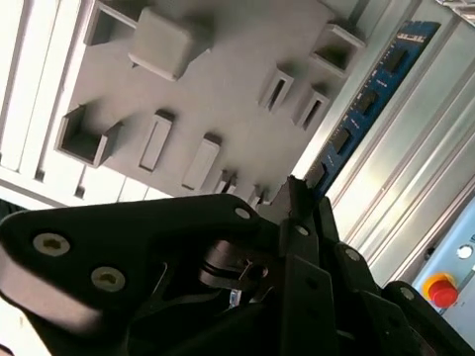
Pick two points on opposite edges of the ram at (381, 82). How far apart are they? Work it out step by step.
Actual size ≈ 6.3 cm
Endpoints: (324, 166), (423, 22)
Apparent size = sqrt((423 - 324)^2 + (166 - 22)^2) = 175 px
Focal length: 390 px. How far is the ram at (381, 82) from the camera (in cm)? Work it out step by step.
Distance = focal length * actual size / apparent size = 390 * 6.3 / 175 = 14.0 cm
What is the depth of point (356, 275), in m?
0.120
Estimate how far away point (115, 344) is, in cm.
7.5
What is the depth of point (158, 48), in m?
0.205
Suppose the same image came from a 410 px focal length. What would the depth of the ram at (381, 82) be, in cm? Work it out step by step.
Distance = focal length * actual size / apparent size = 410 * 6.3 / 175 = 14.8 cm
